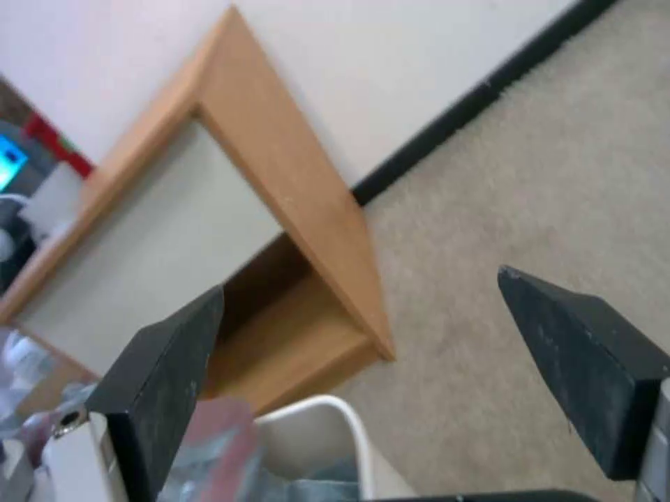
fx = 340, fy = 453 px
Operator: Estimate the distance between the camera and the point at (650, 284).
Robot: Approx. 44.0 centimetres.
Operator: Now determine: the point at (528, 391) or the point at (398, 283), which is farther from the camera?
Robot: The point at (398, 283).
Operator: What's the distance to the point at (507, 368) from the camera position?
Robot: Approx. 49.4 centimetres.
Operator: Of the two, the point at (126, 58) and the point at (583, 229), which is closest to the camera?
Robot: The point at (583, 229).
Operator: the depth at the point at (589, 250)?
Robot: Approx. 50.6 centimetres.
Operator: Please determine how far apart the point at (583, 229) and the point at (126, 58) are.
Robot: Approx. 86.1 centimetres.
Operator: What distance separates the point at (528, 391) from the point at (507, 368)?
Robot: Approx. 3.7 centimetres.
